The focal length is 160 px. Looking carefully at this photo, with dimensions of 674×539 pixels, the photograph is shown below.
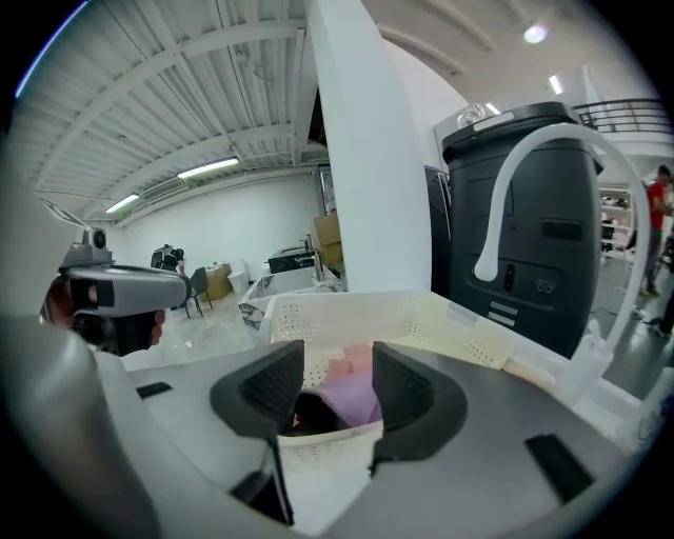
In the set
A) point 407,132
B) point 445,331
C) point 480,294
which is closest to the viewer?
point 445,331

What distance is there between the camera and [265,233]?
355.2 cm

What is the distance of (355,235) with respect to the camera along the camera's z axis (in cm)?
52.5

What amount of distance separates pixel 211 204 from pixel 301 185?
89.63 inches

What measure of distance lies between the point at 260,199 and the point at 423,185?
386.9cm

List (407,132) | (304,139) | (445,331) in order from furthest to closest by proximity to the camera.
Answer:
1. (304,139)
2. (407,132)
3. (445,331)

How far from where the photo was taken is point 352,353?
31.6 centimetres

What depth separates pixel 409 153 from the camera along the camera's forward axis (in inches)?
15.42

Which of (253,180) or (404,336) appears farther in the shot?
(253,180)

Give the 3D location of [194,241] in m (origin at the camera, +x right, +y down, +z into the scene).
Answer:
(-3.544, -0.614, 3.103)

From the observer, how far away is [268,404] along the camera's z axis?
0.07 m

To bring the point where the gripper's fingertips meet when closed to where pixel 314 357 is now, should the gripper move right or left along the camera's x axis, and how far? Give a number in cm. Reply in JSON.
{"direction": "left", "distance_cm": 4.3}

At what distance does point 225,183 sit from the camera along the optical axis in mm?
2992

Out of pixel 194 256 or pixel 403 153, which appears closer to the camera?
pixel 403 153

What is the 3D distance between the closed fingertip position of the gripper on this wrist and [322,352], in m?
0.25

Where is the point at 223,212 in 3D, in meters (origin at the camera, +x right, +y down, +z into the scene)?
(-2.738, -1.302, 3.216)

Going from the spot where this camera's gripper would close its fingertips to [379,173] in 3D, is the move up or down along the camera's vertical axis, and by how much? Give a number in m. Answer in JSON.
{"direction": "up", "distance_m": 0.309}

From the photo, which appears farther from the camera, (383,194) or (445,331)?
(383,194)

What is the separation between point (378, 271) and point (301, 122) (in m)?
2.55

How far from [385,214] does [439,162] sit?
1829mm

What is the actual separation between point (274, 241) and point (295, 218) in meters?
0.75

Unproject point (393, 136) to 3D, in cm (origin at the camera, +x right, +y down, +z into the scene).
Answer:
(15.9, -37.7, 37.0)

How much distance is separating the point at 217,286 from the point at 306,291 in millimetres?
3340

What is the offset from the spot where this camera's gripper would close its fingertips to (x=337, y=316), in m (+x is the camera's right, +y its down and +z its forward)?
(0.005, 0.053, 0.222)

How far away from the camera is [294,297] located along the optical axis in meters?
0.30

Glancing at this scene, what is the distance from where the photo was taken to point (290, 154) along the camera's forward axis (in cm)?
291.8

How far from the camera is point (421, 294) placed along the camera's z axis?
1.196 ft
